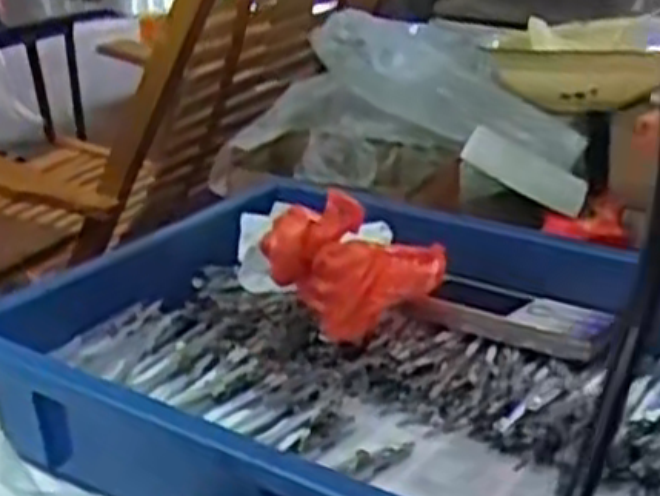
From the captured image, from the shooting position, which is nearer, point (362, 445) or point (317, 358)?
point (362, 445)

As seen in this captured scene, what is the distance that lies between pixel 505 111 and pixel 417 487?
1.551ft

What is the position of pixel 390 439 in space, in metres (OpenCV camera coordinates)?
(0.033, 0.106, 0.601)

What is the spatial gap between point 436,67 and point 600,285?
44.5cm

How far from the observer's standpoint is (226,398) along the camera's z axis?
600 millimetres

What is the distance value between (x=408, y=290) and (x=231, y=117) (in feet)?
3.81

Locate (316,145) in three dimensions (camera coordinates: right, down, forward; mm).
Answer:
(-12, -89, 948)

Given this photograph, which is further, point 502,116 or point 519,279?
point 502,116

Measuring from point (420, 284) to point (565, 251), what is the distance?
100 mm

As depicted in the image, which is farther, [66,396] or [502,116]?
[502,116]

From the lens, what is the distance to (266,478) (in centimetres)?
45.5

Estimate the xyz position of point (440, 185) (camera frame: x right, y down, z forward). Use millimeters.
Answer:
(91, -51, 894)

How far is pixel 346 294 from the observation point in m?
0.65

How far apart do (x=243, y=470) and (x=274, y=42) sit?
5.312ft

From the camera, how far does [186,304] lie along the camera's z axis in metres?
0.71

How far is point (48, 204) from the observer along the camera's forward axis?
162.6 centimetres

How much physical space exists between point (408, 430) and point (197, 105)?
1031mm

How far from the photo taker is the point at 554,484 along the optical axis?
1.802ft

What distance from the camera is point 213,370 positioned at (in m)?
0.62

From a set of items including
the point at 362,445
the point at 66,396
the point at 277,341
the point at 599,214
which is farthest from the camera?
the point at 599,214

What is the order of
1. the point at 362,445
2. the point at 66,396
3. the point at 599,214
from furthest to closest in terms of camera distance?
1. the point at 599,214
2. the point at 362,445
3. the point at 66,396

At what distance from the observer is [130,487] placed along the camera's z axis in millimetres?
545

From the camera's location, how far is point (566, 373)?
0.61 meters
